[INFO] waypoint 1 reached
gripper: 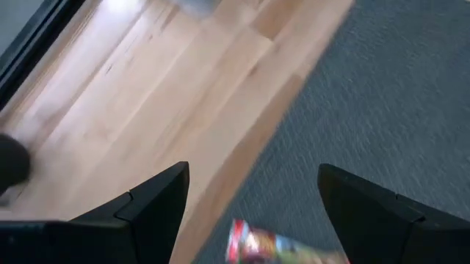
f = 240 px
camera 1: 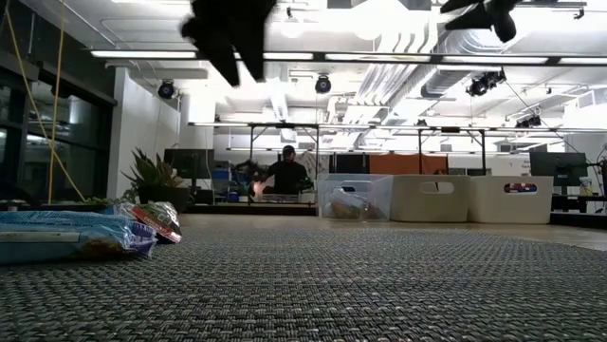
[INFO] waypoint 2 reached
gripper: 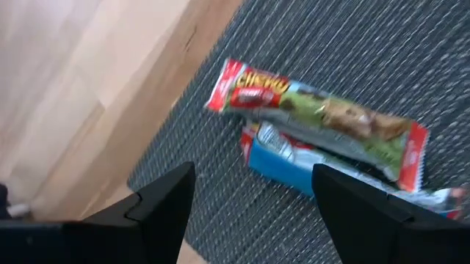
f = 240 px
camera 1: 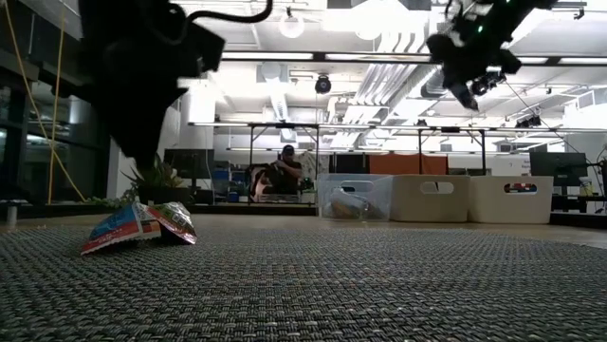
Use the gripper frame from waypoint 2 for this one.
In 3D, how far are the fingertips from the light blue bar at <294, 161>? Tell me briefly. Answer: Estimated at 41 mm.
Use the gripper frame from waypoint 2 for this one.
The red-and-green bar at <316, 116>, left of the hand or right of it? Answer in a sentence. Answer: For the red-and-green bar at <316, 116>, it's right.
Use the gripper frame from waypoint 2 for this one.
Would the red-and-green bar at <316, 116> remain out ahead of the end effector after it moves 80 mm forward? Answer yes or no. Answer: no
